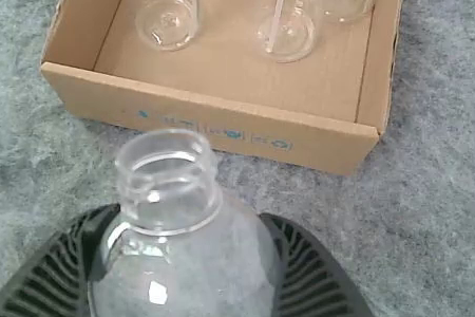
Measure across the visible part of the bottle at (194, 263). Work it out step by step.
Real size ≈ 4.4 cm
Edges: (93, 263), (278, 263)
Size in the image = 278 - 93 = 185 px
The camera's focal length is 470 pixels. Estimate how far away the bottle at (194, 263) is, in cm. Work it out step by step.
Distance = focal length · real size / size in the image = 470 · 4.4 / 185 = 11.2 cm
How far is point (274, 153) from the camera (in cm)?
24.5
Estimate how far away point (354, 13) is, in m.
0.285
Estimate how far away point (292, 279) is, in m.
0.104
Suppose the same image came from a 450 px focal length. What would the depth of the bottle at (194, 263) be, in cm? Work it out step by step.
Distance = focal length · real size / size in the image = 450 · 4.4 / 185 = 10.7 cm
